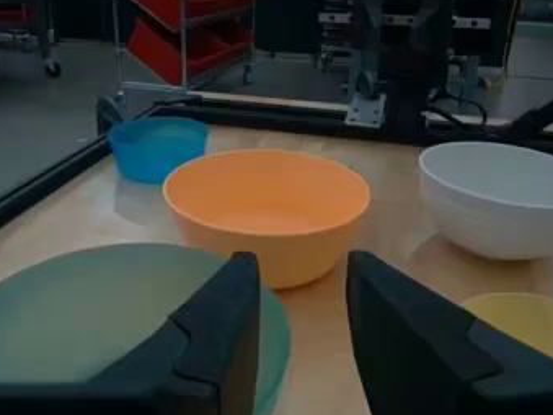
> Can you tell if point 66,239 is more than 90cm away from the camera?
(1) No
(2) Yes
1
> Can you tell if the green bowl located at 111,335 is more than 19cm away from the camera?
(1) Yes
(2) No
1
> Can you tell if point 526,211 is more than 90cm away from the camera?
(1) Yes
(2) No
2
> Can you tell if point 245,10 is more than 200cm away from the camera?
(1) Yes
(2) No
1
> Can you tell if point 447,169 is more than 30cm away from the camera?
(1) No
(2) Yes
2
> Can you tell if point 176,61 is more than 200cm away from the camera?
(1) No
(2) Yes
2
